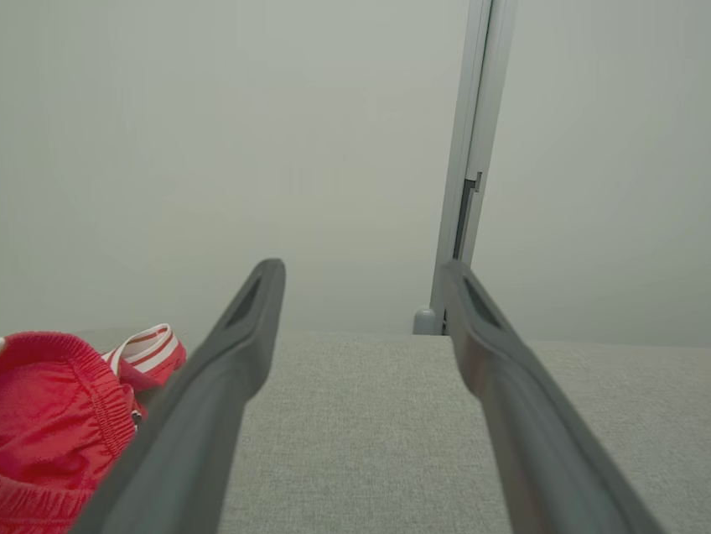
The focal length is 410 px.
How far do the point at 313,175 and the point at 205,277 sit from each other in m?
0.278

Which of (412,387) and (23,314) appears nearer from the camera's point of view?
(412,387)

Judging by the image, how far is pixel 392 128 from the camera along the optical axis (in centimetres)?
64.5

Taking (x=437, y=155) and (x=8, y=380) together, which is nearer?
(x=8, y=380)

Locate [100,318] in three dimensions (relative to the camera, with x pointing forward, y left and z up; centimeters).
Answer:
(80.0, 48.5, -9.8)

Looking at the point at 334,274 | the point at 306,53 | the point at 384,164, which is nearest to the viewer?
the point at 306,53

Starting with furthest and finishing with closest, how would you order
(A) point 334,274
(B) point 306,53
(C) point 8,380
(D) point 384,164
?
1. (A) point 334,274
2. (D) point 384,164
3. (B) point 306,53
4. (C) point 8,380

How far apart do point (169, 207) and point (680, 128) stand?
2.828 ft

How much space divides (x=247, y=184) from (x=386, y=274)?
288 mm

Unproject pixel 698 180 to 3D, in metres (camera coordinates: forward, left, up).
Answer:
(0.653, -0.586, 0.146)

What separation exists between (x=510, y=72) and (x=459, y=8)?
0.121 meters

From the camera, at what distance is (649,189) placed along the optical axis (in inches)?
26.14

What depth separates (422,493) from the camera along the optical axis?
0.890ft

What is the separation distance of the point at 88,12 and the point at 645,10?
2.733ft

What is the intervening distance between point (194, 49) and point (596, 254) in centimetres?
75.2

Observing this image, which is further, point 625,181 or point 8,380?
point 625,181

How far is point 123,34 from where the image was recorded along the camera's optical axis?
0.605 metres

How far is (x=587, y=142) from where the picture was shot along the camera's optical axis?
2.099ft

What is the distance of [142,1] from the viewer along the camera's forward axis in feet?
1.924

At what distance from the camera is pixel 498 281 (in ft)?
2.444

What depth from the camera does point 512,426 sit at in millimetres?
65

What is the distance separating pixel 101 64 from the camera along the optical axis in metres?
0.623

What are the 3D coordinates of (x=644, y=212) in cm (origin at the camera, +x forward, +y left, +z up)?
(68.0, -50.3, 9.3)
